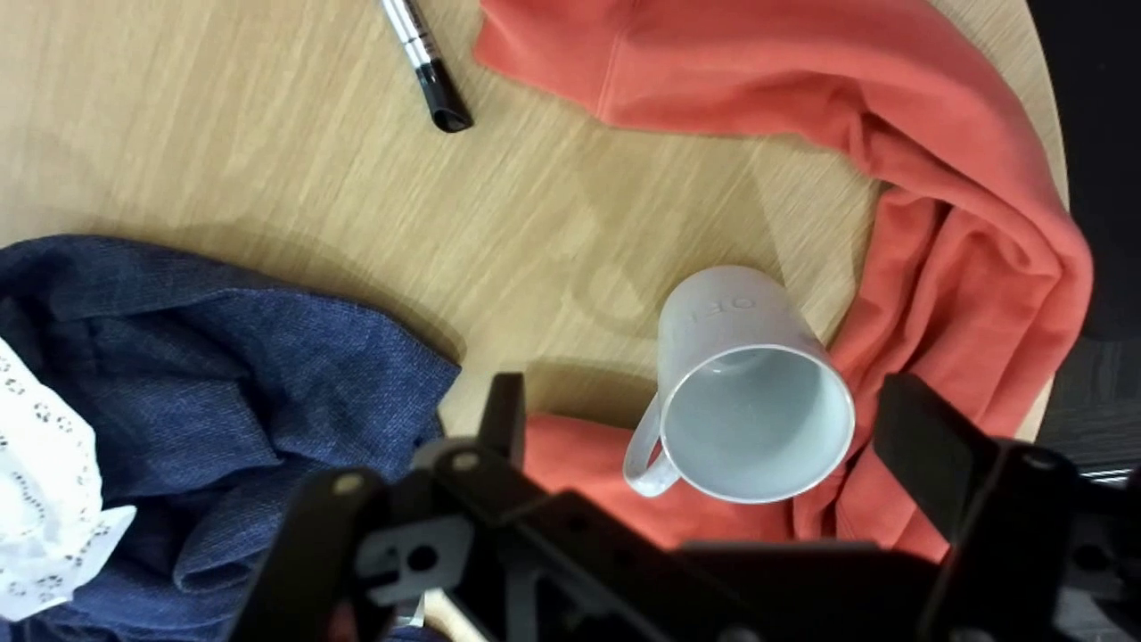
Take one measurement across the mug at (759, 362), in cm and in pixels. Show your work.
Actual span ≈ 12.0 cm
Edge pixels: (725, 501), (779, 284)
Span in the image = sqrt((779 - 725)^2 + (501 - 284)^2) = 224 px
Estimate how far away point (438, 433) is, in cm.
45.9
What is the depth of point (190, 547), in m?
0.440
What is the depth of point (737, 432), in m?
0.353
